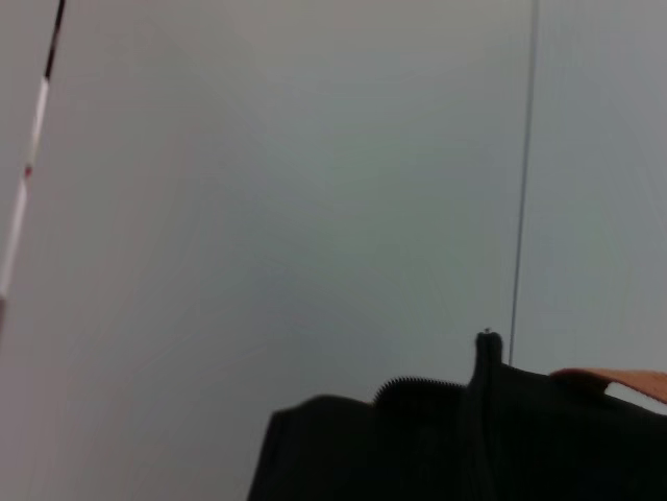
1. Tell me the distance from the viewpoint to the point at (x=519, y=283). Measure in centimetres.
63.1
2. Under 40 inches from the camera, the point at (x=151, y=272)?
yep
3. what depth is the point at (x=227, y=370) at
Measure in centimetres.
49.3
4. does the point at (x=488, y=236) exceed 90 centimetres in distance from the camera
nope
